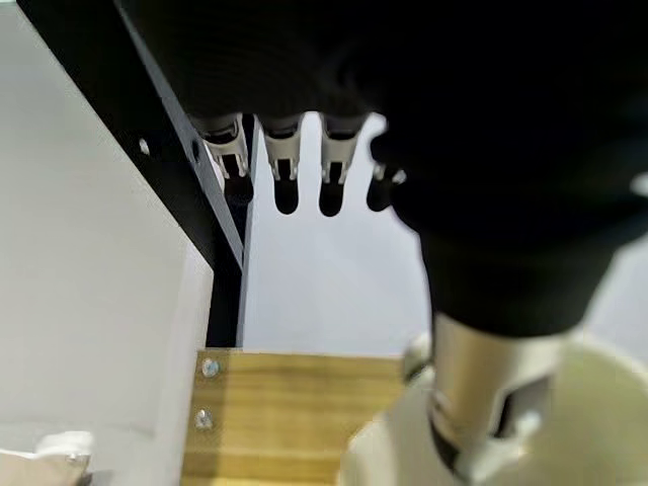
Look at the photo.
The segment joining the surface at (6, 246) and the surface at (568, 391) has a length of 26.4 centimetres.
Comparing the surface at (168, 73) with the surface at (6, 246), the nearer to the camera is the surface at (168, 73).
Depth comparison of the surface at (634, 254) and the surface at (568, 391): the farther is the surface at (634, 254).
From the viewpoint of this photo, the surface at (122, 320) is 16.3 centimetres away.
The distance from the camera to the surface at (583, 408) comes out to 16.9 centimetres.
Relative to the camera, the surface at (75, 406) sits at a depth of 15.4 centimetres.
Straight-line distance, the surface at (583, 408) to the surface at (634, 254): 19.7 centimetres.
